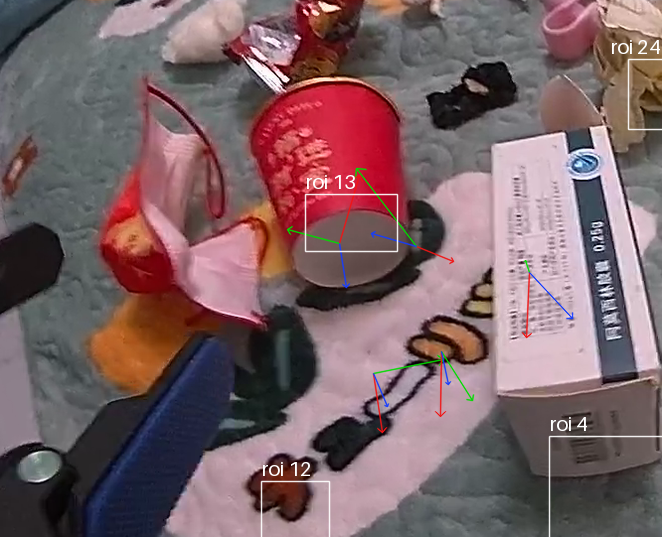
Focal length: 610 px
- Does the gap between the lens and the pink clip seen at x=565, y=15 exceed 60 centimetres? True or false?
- False
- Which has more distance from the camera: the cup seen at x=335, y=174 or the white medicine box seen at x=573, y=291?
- The cup
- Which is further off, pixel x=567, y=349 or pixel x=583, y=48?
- Pixel x=583, y=48
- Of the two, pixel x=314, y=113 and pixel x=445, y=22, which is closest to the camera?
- Pixel x=314, y=113
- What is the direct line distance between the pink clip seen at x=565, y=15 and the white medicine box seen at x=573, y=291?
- 23.3 centimetres
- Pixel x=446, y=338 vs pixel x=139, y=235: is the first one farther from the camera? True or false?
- False
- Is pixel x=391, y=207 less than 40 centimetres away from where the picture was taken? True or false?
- True
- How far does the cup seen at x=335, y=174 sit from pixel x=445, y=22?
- 19.8 centimetres
